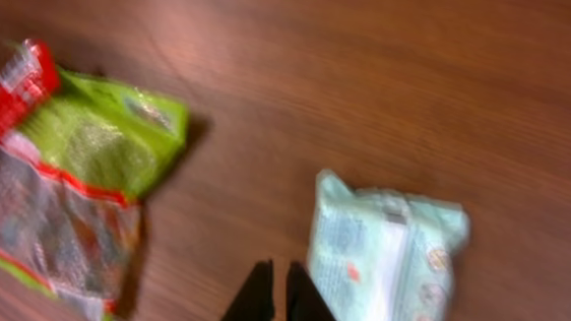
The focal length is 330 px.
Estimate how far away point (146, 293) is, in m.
0.24
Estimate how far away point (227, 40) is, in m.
0.23
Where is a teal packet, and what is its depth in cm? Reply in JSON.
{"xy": [389, 234], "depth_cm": 18.2}
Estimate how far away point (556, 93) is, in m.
0.19
